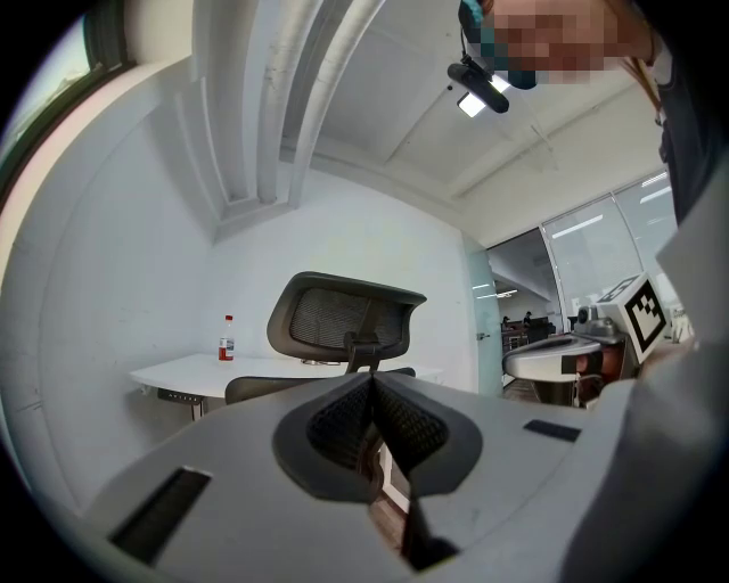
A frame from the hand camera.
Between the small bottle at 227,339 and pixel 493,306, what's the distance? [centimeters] Close to 286 cm.
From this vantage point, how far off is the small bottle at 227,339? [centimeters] Maybe 58 cm.
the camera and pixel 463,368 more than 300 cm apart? nope
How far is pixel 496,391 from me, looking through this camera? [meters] It's 1.78 m away.
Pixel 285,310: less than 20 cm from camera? nope
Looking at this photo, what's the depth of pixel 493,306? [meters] It's roughly 2.15 m from the lens.
